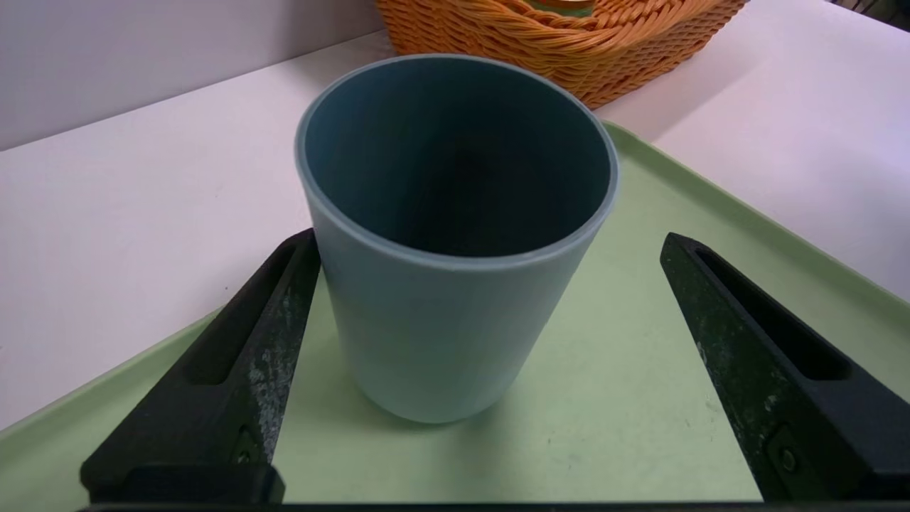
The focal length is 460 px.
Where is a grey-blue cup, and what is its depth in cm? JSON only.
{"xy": [456, 155], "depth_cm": 14.8}
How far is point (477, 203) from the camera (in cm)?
15.9
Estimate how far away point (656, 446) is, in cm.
17.2
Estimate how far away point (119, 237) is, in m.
0.21
